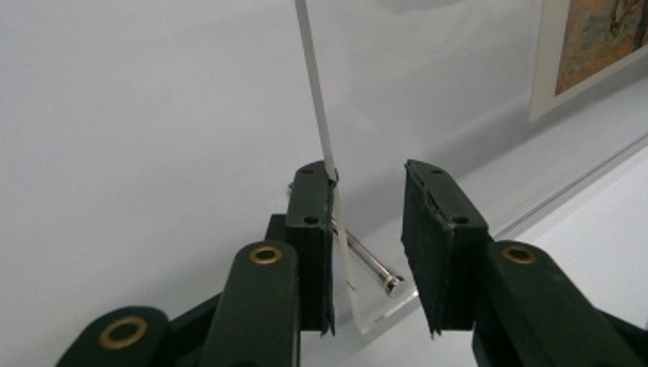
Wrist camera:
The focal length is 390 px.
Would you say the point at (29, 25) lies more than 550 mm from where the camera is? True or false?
False

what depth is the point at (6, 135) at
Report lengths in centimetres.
18.2 cm

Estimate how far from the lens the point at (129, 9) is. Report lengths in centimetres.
24.4 cm

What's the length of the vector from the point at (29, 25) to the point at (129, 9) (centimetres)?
5.6 cm

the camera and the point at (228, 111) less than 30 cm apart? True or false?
True

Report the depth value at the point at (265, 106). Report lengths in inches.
8.0 in

